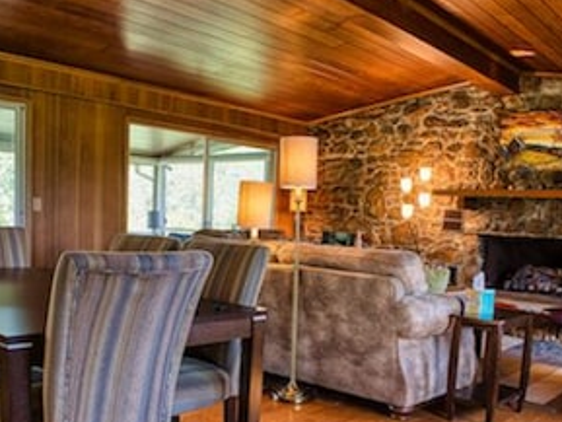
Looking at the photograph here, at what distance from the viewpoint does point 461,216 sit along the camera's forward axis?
25.1 ft

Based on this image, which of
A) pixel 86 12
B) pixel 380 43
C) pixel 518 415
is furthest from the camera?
pixel 380 43

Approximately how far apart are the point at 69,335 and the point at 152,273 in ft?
0.93

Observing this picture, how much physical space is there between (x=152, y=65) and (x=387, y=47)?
2.24m

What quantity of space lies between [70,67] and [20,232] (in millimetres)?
2748

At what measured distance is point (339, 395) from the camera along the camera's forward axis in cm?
401

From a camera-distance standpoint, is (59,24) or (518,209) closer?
(59,24)

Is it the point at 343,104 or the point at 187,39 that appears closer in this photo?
the point at 187,39

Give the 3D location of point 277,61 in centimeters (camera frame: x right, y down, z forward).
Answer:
(-2, -142, 663)

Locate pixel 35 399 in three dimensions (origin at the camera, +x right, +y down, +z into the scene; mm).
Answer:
(-791, 615, 2115)

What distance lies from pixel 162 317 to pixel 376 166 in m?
6.77

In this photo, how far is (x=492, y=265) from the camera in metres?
7.46

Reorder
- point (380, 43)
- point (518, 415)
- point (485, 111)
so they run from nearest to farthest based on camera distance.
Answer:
point (518, 415) < point (380, 43) < point (485, 111)

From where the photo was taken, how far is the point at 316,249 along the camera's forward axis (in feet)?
13.3

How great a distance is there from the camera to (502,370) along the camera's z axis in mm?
4737

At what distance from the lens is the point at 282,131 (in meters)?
8.64

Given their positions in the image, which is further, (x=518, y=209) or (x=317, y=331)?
(x=518, y=209)

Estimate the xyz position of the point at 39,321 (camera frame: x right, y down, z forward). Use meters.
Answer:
(-0.77, 0.36, 2.12)

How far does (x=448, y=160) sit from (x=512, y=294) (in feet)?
6.09

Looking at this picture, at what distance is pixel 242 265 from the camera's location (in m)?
2.90

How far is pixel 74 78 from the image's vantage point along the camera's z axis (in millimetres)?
6458

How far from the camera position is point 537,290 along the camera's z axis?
7.02 m

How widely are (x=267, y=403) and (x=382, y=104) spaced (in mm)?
5441
